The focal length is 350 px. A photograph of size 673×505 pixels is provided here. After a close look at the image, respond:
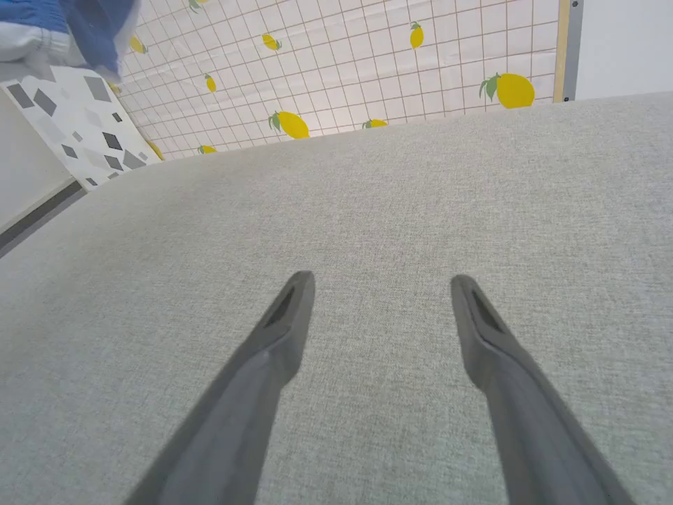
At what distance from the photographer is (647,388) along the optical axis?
0.380 ft

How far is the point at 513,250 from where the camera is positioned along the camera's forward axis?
0.596ft

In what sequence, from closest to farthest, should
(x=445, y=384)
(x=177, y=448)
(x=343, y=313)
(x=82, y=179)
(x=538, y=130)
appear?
(x=177, y=448) < (x=445, y=384) < (x=343, y=313) < (x=538, y=130) < (x=82, y=179)

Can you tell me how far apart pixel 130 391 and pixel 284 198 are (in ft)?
0.577

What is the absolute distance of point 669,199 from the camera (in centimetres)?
17.2

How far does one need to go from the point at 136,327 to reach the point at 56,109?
1429 mm

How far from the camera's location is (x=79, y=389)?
0.220 metres

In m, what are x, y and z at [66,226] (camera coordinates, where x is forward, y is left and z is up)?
(0.451, 0.331, 0.032)

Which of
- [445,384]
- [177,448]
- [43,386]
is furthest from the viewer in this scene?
[43,386]

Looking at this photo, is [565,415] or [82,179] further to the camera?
[82,179]

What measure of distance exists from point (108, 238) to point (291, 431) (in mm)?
307

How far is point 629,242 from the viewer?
6.33 inches

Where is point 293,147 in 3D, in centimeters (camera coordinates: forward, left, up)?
(41.7, 5.0, 12.4)

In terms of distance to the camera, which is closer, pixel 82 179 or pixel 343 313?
pixel 343 313

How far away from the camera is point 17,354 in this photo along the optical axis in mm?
270

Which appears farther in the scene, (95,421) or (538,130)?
(538,130)

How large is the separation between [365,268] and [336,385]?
71 millimetres

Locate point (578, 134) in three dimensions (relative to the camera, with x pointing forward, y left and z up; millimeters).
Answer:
(251, -189, 92)

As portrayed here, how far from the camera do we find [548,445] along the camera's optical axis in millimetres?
56

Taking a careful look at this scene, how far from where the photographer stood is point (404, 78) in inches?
31.55

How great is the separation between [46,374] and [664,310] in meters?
0.352

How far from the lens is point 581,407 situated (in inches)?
4.74

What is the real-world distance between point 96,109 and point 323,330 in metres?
1.377
